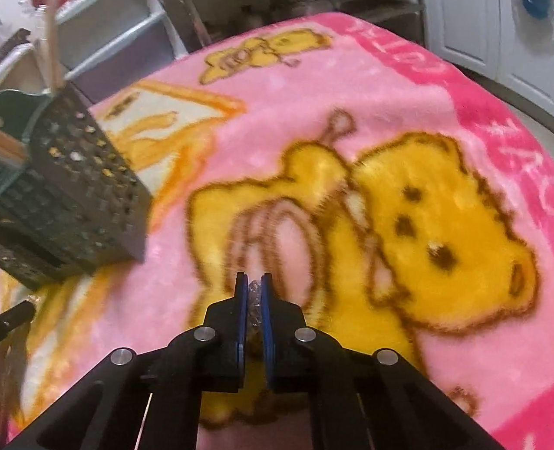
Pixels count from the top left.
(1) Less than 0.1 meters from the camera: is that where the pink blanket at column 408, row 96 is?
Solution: no
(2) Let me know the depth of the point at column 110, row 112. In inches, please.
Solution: roughly 16.2 inches
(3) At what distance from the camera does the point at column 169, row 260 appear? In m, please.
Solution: roughly 0.165 meters
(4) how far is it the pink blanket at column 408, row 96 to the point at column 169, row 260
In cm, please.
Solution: roughly 22.2 centimeters
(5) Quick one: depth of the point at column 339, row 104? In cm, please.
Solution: roughly 19.0 centimeters
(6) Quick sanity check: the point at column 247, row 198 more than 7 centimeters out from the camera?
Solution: yes
